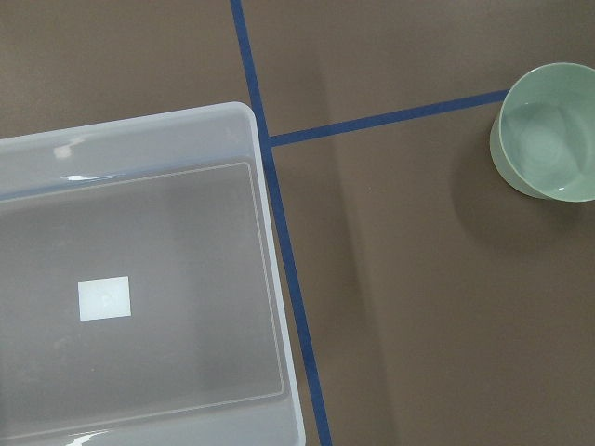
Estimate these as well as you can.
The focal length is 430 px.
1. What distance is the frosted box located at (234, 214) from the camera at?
about 38.9 centimeters
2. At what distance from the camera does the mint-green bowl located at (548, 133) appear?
about 39.9 centimeters
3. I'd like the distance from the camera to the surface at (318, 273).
about 38.4 centimeters
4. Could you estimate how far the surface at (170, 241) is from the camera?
about 38.6 centimeters
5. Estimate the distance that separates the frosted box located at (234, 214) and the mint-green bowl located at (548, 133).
about 29.9 centimeters
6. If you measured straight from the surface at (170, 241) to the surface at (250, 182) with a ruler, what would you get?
about 8.9 centimeters
